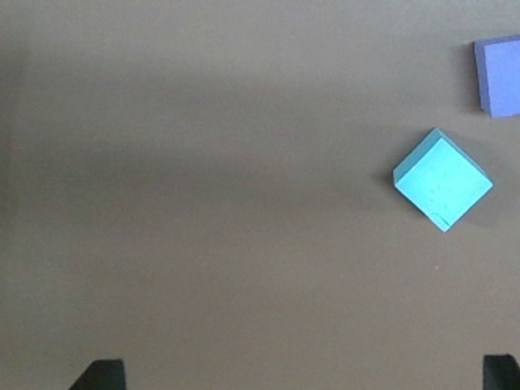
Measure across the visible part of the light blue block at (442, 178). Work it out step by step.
True span ~ 6.0 cm
Opposite edges: (417, 205), (465, 154)
Span in pixels = sqrt((465 - 417)**2 + (205 - 154)**2) = 70 px
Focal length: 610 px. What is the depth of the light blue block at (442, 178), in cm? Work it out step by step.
Distance = focal length * true span / span in pixels = 610 * 6.0 / 70 = 52.3 cm
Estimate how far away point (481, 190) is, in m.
0.517
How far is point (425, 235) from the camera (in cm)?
58.4
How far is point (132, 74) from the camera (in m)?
0.574
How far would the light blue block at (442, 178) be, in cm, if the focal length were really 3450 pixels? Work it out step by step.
Distance = focal length * true span / span in pixels = 3450 * 6.0 / 70 = 295.7 cm
